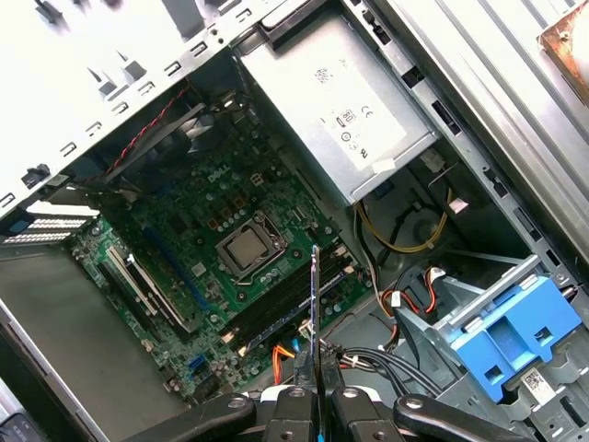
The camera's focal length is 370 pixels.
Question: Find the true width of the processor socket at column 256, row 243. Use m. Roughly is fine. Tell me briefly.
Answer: My estimate is 0.07 meters.

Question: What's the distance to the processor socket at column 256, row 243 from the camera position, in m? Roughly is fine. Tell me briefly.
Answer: Approximately 0.39 meters.

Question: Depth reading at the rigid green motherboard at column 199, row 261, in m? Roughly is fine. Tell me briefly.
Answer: About 0.40 meters.

